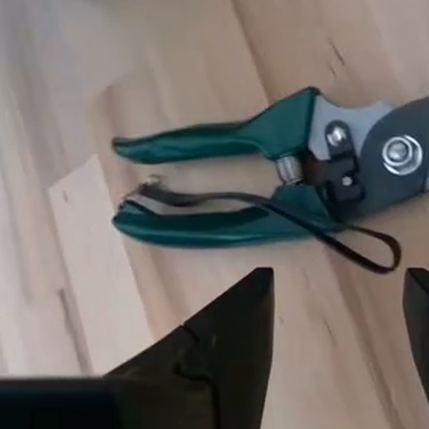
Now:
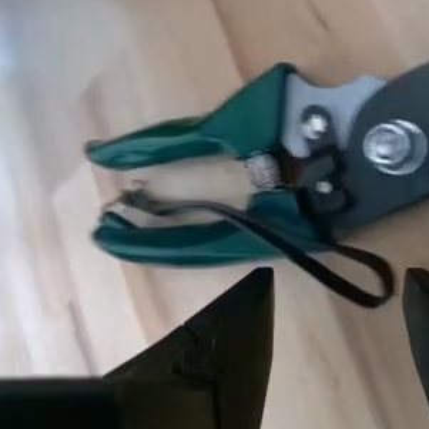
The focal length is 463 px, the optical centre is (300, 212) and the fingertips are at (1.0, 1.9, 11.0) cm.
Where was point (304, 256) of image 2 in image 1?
[324, 234]
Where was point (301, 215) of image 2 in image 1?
[321, 204]
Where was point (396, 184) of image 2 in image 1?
[399, 182]
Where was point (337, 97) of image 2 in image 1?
[355, 116]
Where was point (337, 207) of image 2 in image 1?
[355, 196]
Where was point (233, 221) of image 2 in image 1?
[263, 207]
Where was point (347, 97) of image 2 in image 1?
[364, 116]
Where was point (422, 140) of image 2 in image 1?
[420, 150]
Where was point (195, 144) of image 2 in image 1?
[230, 145]
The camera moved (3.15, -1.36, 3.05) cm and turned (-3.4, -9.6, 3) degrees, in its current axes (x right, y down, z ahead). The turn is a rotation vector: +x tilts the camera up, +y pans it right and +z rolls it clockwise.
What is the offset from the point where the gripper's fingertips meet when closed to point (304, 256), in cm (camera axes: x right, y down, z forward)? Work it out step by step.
Match in image 1: (324, 234)
Lens distortion: small
Corrected for the turn = (324, 234) rotated by (3.4, 9.6, -3) degrees = (404, 203)
Disparity in x = 404 − 304 = 100 px
Pixels from centre = 404 − 300 = 104 px
Depth = (focal length × move right − pixels from centre × move ahead) ÷ disparity = (463 × 3.15 − 104 × 3.05) ÷ 100 = (1458.45 − 317.2) ÷ 100 = 1141.25 ÷ 100 = 11.4 cm
Right of the camera = (x − centre x) × depth ÷ focal length = (304 − 300) × 11.4 ÷ 463 = 0.1 cm
Down from the camera = (y − centre y) × depth ÷ focal length = (256 − 212) × 11.4 ÷ 463 = 1.1 cm
From the fingertips = (right, down, depth) − fingertips = (0.1, 1.1, 11.4) − (1.0, 1.9, 11.0) = (-0.9, -0.8, 0.4) cm
Between the fingers? maybe
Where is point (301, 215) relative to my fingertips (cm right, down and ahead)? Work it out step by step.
Match in image 1: (321, 204)
Lens distortion: small
Corrected for the turn = (321, 204) rotated by (3.4, 9.6, -3) degrees = (399, 173)
Disparity in x = 399 − 301 = 98 px
Pixels from centre = 399 − 300 = 99 px
Depth = (focal length × move right − pixels from centre × move ahead) ÷ disparity = (463 × 3.15 − 99 × 3.05) ÷ 98 = (1458.45 − 301.95) ÷ 98 = 1156.5 ÷ 98 = 11.8 cm
Right of the camera = (x − centre x) × depth ÷ focal length = (301 − 300) × 11.8 ÷ 463 = 0.0 cm
Down from the camera = (y − centre y) × depth ÷ focal length = (215 − 212) × 11.8 ÷ 463 = 0.1 cm
From the fingertips = (right, down, depth) − fingertips = (0.0, 0.1, 11.8) − (1.0, 1.9, 11.0) = (-1.0, -1.8, 0.8) cm
Between the fingers? maybe
